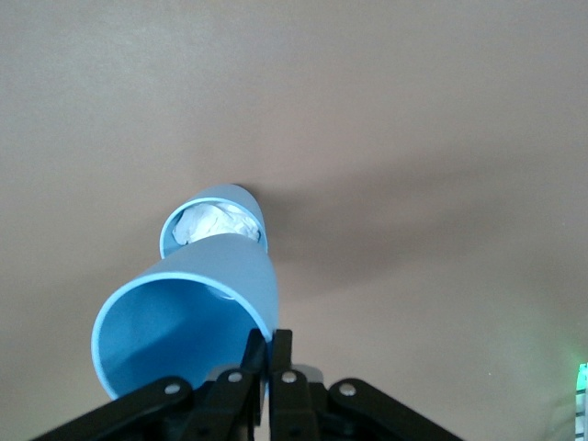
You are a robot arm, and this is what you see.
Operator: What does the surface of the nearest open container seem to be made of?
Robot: It seems to be made of smooth plastic.
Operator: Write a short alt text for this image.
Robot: A robot gripper reaches toward light blue cups on a plain greyish-beige surface.
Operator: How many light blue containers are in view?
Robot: Two
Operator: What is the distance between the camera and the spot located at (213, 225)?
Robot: 275 mm
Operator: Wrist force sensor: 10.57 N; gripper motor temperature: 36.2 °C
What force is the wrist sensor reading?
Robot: The wrist force sensor reads 10.57 N.
